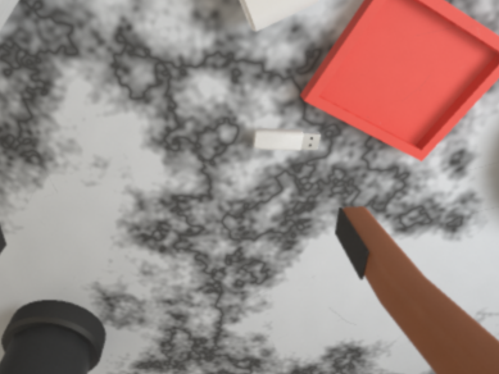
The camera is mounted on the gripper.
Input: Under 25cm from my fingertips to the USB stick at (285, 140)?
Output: yes
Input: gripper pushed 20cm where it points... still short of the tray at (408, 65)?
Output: no
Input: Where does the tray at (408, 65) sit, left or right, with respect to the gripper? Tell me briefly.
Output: With the gripper as reference, the tray at (408, 65) sits to the right.
